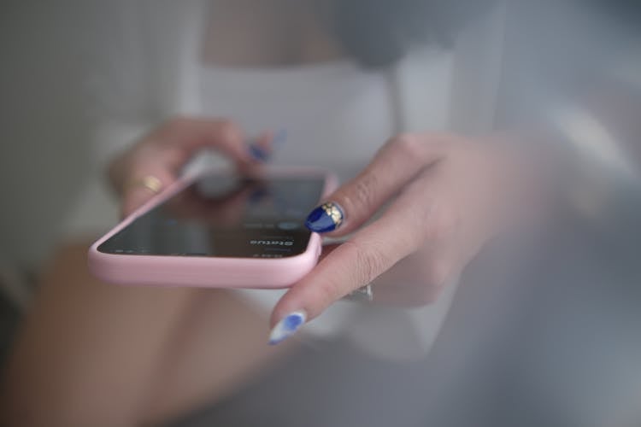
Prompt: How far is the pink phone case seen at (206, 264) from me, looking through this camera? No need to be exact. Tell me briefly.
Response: Roughly 7 inches from the viewpoint.

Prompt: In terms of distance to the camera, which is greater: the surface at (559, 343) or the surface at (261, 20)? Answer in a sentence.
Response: The surface at (261, 20) is the farther one.

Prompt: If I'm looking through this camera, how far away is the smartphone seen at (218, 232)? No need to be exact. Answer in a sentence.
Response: That's 9 inches.

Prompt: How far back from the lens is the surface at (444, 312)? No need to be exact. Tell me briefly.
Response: 9 inches or so.

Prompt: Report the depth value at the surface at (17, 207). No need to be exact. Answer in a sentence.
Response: It's roughly 13 inches from the lens.

